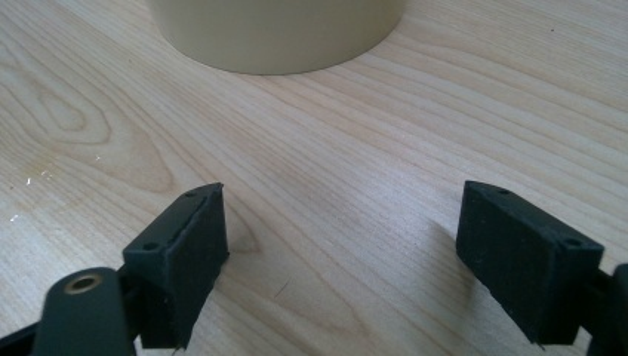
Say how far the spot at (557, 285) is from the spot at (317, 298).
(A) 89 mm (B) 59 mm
B
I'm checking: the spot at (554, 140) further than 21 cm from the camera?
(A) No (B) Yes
A
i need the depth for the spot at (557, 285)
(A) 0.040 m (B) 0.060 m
B
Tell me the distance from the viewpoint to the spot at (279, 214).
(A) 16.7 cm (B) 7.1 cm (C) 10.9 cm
C
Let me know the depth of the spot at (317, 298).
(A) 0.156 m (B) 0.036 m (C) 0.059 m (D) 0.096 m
D
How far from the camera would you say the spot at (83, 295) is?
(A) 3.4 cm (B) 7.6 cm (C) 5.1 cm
C
